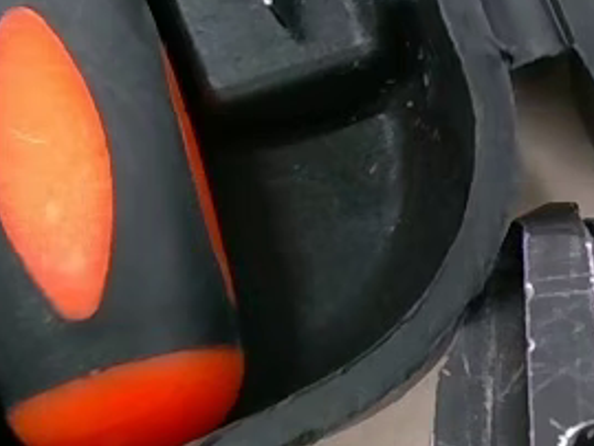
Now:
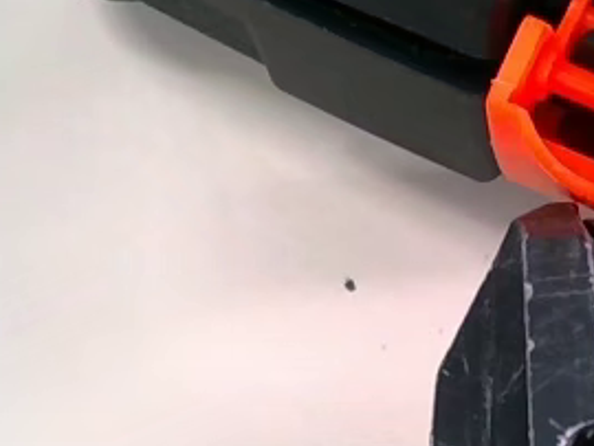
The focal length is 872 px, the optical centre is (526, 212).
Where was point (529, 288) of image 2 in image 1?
on the gripper
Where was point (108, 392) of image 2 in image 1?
out of view
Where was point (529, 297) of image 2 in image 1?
on the gripper
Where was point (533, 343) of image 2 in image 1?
on the gripper
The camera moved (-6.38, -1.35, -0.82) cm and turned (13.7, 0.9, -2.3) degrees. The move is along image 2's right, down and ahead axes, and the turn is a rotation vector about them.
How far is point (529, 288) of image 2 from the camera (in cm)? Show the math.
In image 1: it moves with the camera, so can't triangulate
Depth by eye ≈ 8.0 cm
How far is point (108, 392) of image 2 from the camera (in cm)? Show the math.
In image 1: out of view, so can't triangulate
Depth by eye ≈ 11.9 cm
